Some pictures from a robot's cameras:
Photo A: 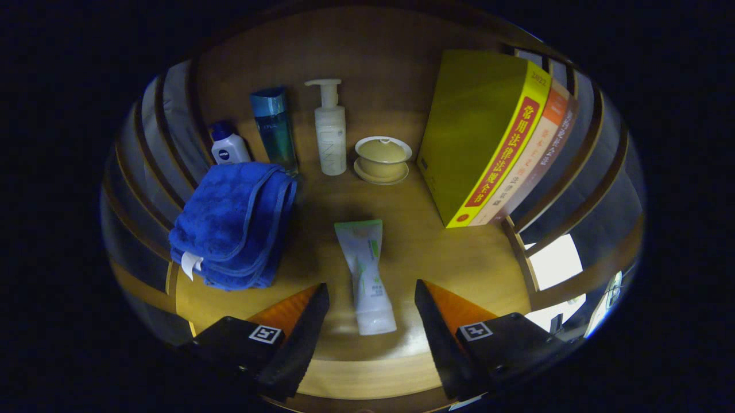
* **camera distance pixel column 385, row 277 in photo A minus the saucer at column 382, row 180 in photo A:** -7.9 cm
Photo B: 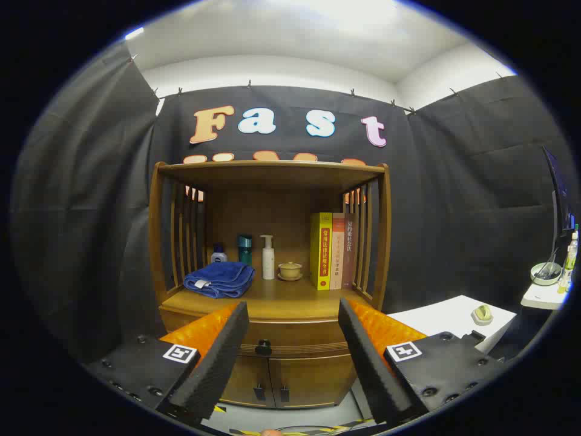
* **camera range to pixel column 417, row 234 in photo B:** 114.4 cm
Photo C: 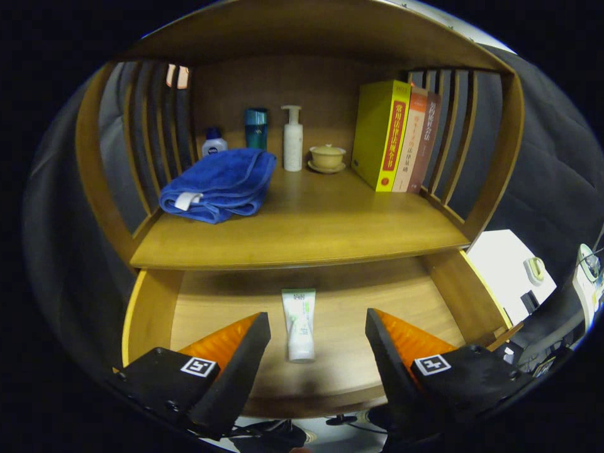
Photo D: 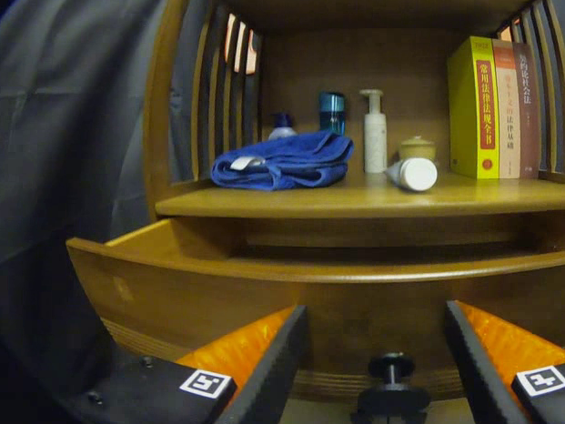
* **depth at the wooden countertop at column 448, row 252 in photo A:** 21.8 cm
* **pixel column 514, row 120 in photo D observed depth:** 37.5 cm
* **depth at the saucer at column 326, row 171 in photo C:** 48.7 cm
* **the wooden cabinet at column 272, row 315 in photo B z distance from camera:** 44.5 cm
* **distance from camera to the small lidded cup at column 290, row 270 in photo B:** 72.4 cm
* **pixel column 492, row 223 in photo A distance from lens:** 24.8 cm
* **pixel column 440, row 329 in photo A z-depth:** 8.2 cm
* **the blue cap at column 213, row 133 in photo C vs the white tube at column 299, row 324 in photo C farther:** the blue cap
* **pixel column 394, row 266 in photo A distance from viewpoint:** 20.7 cm
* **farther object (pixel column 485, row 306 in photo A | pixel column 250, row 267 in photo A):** pixel column 485, row 306 in photo A
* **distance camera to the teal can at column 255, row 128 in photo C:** 44.9 cm
